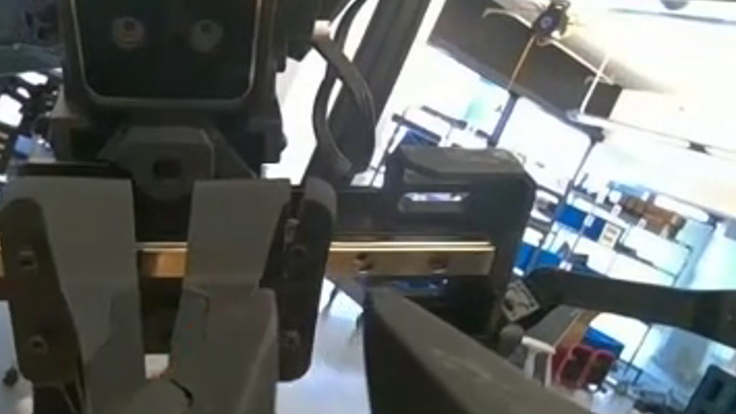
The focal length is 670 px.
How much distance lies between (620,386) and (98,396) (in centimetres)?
531.4

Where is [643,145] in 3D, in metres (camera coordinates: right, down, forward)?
(2.023, -0.461, 5.363)

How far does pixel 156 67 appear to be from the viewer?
15.9cm

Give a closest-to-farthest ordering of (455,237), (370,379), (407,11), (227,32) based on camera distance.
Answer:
(370,379) → (227,32) → (455,237) → (407,11)

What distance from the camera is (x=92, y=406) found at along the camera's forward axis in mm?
116

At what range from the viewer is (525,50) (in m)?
5.31

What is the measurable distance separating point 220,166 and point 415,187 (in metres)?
0.05

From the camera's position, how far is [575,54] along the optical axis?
5.40m

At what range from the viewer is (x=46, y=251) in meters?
0.14

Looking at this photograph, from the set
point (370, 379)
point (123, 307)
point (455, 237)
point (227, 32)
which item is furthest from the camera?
point (455, 237)

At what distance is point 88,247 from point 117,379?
3.2 cm

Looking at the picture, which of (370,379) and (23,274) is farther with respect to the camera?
(23,274)

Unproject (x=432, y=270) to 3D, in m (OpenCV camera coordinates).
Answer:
(0.016, 0.017, 0.182)

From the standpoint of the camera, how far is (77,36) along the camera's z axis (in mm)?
149

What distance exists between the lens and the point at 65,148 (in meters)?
0.16

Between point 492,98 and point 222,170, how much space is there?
211.45 inches

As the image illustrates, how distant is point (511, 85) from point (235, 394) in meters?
5.47

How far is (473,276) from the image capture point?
187 millimetres

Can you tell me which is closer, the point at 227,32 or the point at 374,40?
the point at 227,32

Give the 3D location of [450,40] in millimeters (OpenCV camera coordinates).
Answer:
(603, -1260, 5191)

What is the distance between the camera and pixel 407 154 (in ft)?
0.56

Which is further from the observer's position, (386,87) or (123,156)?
(386,87)
